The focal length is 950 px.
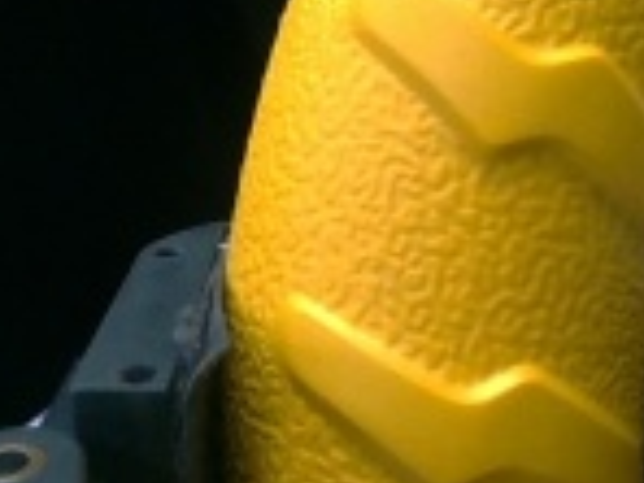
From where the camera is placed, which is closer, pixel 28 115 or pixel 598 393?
pixel 598 393

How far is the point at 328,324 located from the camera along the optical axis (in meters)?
0.07

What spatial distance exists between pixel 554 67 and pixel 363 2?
0.050 ft

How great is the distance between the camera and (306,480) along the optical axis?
0.08 meters

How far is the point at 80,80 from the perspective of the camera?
1.45 meters

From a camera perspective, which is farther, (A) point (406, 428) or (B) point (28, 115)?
(B) point (28, 115)

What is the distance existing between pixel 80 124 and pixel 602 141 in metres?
1.45

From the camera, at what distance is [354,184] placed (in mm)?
73

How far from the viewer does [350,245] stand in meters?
0.07

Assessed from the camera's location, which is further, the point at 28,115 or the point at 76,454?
the point at 28,115

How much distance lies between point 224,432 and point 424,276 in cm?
2.4

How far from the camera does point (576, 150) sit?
7.0cm

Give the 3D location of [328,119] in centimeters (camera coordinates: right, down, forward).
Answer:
(0.1, -1.0, 7.5)

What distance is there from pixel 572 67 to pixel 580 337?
0.068 ft

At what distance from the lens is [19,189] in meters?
1.41

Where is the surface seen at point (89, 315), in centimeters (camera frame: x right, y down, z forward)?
(-36.5, 11.6, 149.2)

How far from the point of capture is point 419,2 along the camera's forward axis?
0.232 ft

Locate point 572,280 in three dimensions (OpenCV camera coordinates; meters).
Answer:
(0.019, 0.003, 0.072)

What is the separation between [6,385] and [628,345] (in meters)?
1.45

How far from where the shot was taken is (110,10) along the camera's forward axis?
58.00 inches
